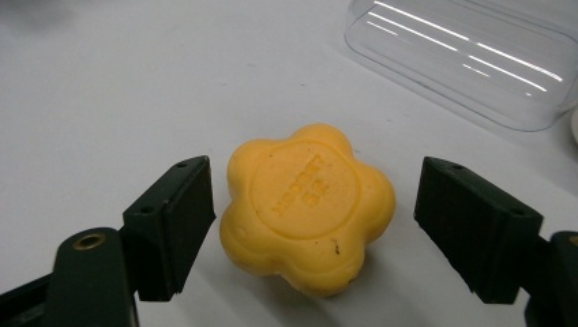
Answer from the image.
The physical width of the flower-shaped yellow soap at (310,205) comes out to 0.058 meters.
